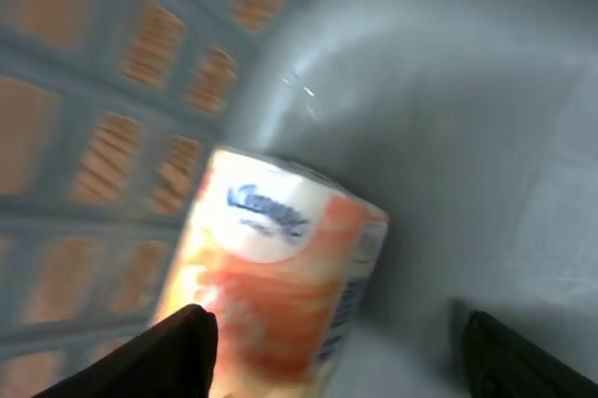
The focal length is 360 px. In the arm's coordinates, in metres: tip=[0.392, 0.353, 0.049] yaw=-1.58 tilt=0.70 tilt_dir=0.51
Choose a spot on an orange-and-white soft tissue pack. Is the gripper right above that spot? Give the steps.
Orange-and-white soft tissue pack: at (275, 271)
Spot straight below the gripper: (362, 313)
Gap right in the image ≈ -0.014 m
Gap up in the image ≈ 0.015 m
Image right, in the arm's axes = (cos(yaw), sin(yaw)) = (cos(-1.58), sin(-1.58)) = (-0.009, -1.000)
Image up, in the arm's axes = (-sin(yaw), cos(yaw)) = (1.000, -0.009)
Move = gap right · image right + gap up · image up = -0.014 · (-0.009, -1.000) + 0.015 · (1.000, -0.009) = (0.015, 0.014) m
New position = tip + move = (0.392, 0.353) + (0.015, 0.014) = (0.407, 0.367) m
Distance to move = √(0.015² + 0.014²) = 0.021 m
Lined up (within 0.02 m)? 0.021 ≥ 0.02, so no
